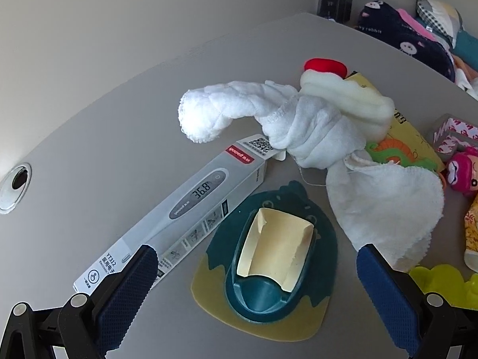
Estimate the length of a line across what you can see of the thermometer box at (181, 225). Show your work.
True span ≈ 3.3 cm
Endpoints: (160, 202), (198, 243)
Apparent span = √((198 - 160)² + (243 - 202)²) = 56 px
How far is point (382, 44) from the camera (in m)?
0.354
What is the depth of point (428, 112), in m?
0.239
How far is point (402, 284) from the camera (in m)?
0.073
